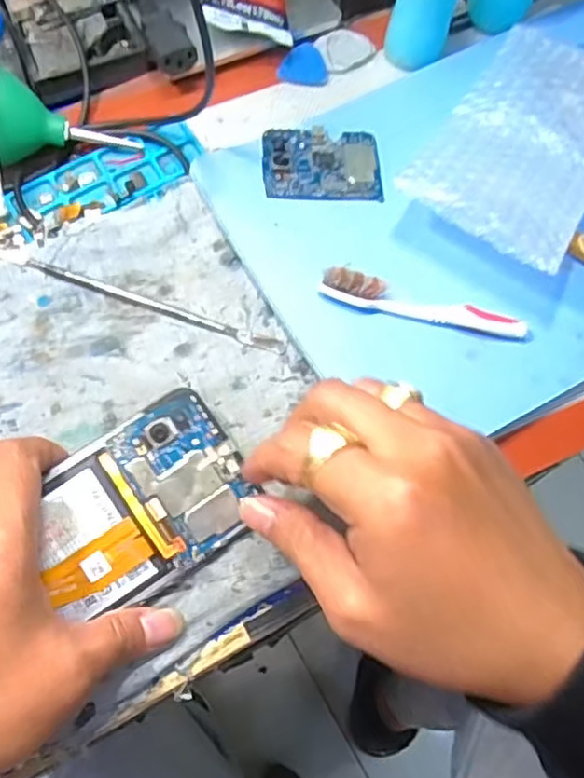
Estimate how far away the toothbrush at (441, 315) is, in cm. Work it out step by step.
Edges: (320, 280), (524, 339)
Real size parallel to the image plane: about 10.8 cm
Size in pixels = sqrt((524 - 320)^2 + (339 - 280)^2) = 212 px
Focal length: about 660 px
Depth = focal length * real size / size in pixels = 660 * 10.8 / 212 = 33.6 cm
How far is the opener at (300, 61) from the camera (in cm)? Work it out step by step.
Edges: (277, 73), (328, 73)
Real size parallel to the image plane: about 3.1 cm
Size in pixels = 328 - 277 = 51 px
Depth = focal length * real size / size in pixels = 660 * 3.1 / 51 = 40.1 cm
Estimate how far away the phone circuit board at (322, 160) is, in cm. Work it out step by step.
Edges: (261, 163), (380, 165)
Real size parallel to the image plane: about 6.6 cm
Size in pixels = sqrt((380 - 261)^2 + (165 - 163)^2) = 119 px
Depth = focal length * real size / size in pixels = 660 * 6.6 / 119 = 36.6 cm
